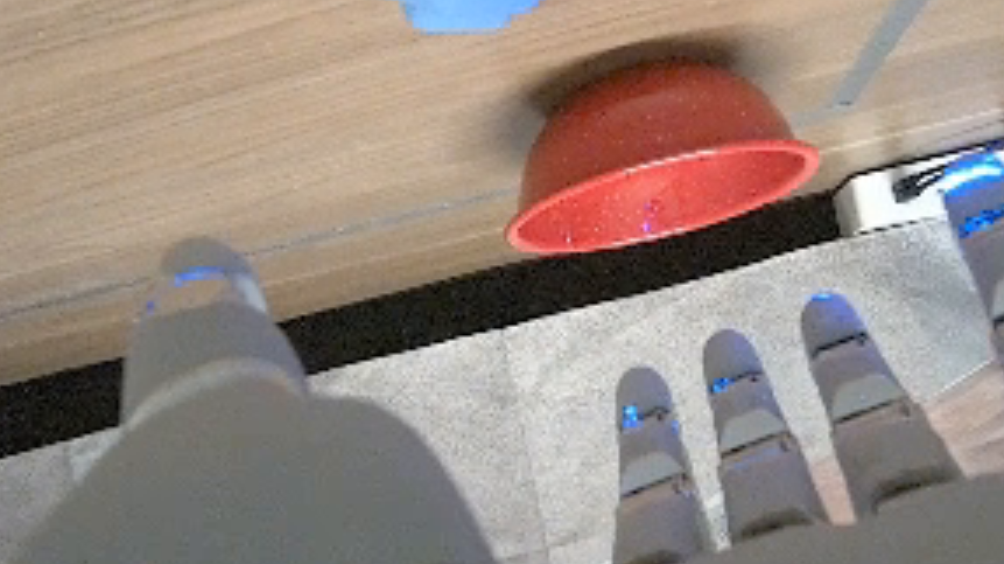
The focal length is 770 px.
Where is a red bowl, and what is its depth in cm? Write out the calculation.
Pixel: (662, 152)
Opposite edges: (523, 183), (781, 119)
Apparent size = √((781 - 523)² + (183 - 119)²) = 266 px
Physical size ≈ 11.9 cm
Distance from the camera = focal length × physical size / apparent size = 770 × 11.9 / 266 = 34.4 cm
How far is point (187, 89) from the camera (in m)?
0.298
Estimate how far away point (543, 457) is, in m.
0.718
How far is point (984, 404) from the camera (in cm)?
68.6
